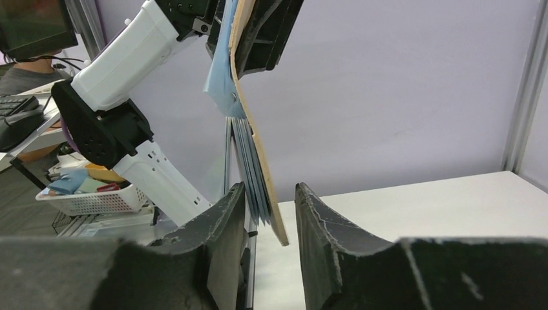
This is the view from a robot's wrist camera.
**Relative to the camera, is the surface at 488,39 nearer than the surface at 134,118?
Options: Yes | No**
No

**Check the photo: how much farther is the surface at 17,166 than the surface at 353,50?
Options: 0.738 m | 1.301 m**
0.738 m

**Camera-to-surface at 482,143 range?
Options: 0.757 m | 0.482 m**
0.757 m

